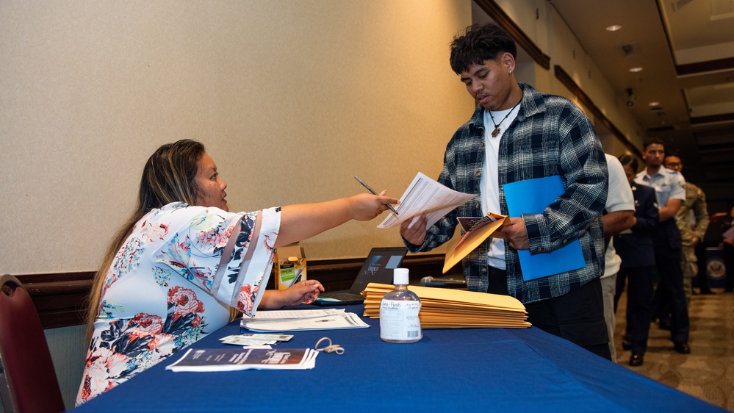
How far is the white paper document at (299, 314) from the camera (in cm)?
168.5
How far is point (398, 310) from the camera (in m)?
1.149
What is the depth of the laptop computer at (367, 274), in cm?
231.1
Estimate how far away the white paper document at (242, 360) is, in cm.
98.0
